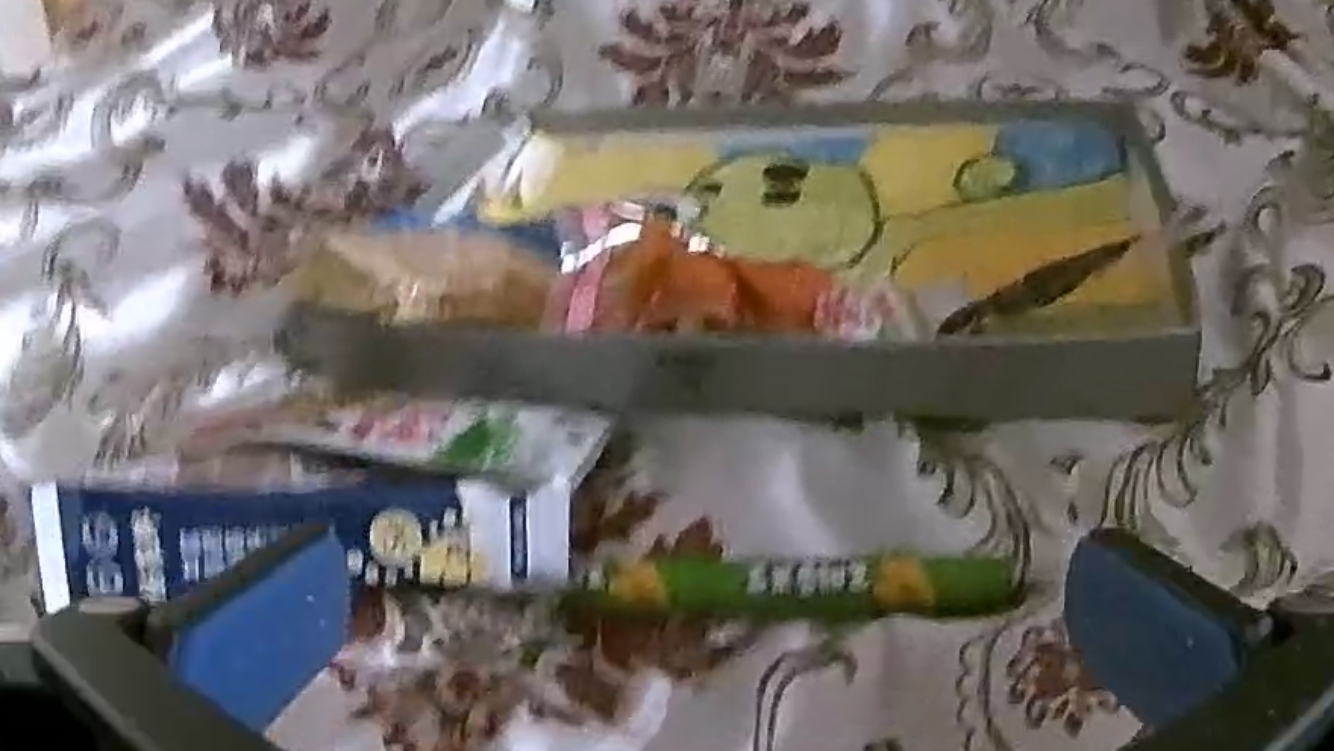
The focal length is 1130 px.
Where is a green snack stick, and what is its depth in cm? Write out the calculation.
Location: (672, 586)
Opposite edges: (567, 592), (1022, 583)
Size in pixels = √((1022 − 567)² + (592 − 583)²) = 455 px
True size ≈ 14.3 cm
Depth = focal length × true size / size in pixels = 1130 × 14.3 / 455 = 35.5 cm
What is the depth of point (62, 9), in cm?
83.7
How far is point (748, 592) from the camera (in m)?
0.337
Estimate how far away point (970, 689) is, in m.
0.294
